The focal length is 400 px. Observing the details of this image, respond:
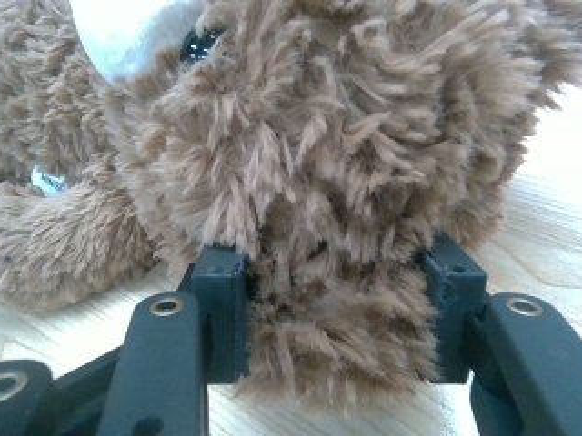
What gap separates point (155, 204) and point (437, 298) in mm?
65

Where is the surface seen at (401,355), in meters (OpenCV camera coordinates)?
(0.021, 0.027, 0.077)

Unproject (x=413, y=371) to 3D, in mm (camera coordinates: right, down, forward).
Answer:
(24, 30, 77)

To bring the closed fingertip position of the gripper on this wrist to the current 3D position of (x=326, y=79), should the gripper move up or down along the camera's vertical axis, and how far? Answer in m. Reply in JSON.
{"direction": "up", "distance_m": 0.032}

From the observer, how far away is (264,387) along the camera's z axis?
0.08 m

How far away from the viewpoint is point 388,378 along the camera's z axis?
77 millimetres

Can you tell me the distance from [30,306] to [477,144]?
17.1 cm

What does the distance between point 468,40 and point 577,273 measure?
0.300 ft

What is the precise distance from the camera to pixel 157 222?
0.09 meters

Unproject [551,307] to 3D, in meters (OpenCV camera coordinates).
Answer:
(0.045, 0.015, 0.067)

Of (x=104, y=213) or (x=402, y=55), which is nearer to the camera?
(x=402, y=55)

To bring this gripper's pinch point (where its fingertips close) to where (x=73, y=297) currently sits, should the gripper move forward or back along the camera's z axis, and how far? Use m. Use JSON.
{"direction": "forward", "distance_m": 0.048}

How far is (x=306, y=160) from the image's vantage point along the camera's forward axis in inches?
2.94

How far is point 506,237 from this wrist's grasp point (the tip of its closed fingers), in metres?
0.07

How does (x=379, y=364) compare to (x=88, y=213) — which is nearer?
(x=379, y=364)

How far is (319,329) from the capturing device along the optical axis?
3.11 inches

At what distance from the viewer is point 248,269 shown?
0.08m

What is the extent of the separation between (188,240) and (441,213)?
0.182 ft

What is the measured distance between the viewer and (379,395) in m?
0.08

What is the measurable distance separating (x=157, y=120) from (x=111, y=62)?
1.8 centimetres

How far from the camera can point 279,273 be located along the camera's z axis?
80 millimetres

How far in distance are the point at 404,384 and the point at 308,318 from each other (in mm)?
23

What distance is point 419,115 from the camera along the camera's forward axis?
2.86 inches

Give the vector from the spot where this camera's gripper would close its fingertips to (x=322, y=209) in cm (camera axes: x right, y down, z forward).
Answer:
(-0.2, -0.8, -3.6)

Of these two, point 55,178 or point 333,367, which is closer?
point 333,367
